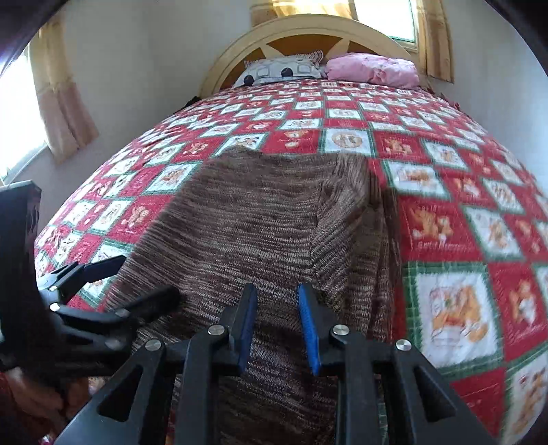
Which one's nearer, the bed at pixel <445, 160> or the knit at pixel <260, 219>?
knit
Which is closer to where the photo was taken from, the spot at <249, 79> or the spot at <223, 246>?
spot at <223, 246>
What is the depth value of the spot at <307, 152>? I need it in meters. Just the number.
0.294
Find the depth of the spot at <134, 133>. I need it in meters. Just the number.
1.353
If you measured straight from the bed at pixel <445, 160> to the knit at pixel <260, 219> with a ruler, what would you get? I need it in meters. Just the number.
0.323
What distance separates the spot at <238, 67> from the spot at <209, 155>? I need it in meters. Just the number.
1.524
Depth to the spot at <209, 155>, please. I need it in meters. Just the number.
0.341
